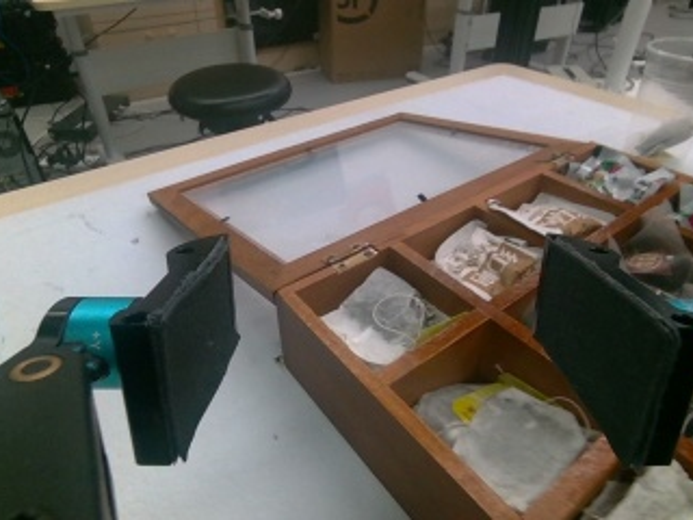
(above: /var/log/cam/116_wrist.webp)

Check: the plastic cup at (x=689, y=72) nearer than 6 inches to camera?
no
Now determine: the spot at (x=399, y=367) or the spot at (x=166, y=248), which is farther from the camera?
the spot at (x=166, y=248)
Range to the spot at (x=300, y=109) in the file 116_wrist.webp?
89 inches
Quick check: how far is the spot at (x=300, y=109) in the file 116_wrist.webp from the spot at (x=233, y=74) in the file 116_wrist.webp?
41 inches
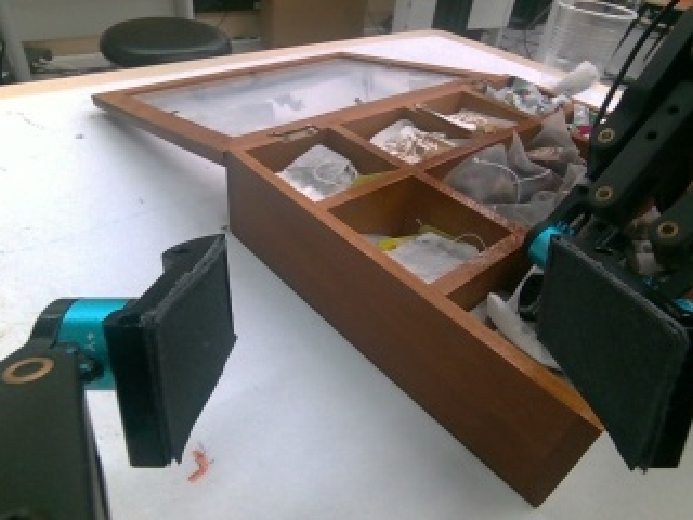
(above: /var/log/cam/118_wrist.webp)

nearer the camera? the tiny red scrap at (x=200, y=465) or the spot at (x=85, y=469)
the spot at (x=85, y=469)
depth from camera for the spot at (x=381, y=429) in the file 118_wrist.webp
7 inches
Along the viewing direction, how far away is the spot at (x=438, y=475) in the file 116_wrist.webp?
6 inches
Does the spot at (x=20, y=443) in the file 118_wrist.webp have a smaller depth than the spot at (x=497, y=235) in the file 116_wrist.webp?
yes
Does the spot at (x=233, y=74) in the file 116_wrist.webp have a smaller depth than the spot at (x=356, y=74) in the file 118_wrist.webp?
no
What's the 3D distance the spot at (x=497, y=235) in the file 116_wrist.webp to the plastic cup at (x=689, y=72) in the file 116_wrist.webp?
10 inches
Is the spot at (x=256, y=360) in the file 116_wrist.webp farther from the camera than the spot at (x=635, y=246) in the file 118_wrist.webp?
yes
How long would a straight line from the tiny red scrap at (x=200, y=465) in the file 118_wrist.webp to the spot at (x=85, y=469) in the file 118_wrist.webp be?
5 inches
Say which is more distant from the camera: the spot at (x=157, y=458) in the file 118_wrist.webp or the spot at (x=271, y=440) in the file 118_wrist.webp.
the spot at (x=271, y=440) in the file 118_wrist.webp
